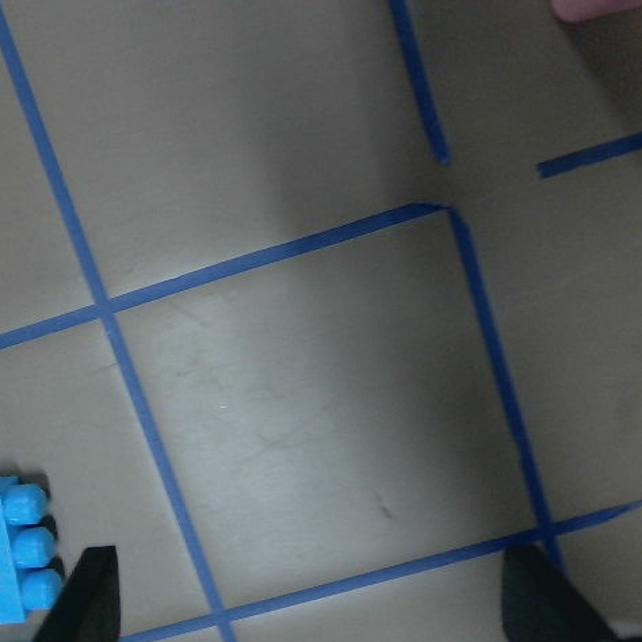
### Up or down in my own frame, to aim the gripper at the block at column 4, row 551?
down

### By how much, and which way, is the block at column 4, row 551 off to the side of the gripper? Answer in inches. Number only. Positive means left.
+7.5

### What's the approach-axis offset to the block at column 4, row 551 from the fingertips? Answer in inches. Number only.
9.9

